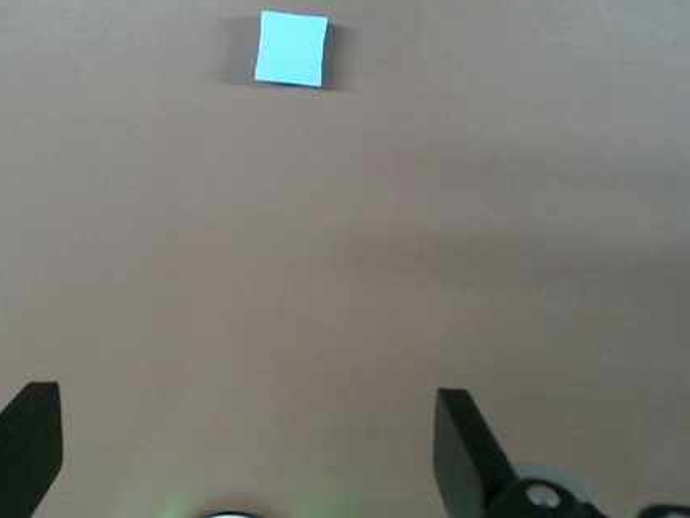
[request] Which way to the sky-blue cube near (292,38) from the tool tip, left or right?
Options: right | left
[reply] right
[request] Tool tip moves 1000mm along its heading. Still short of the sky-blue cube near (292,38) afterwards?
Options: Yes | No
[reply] No
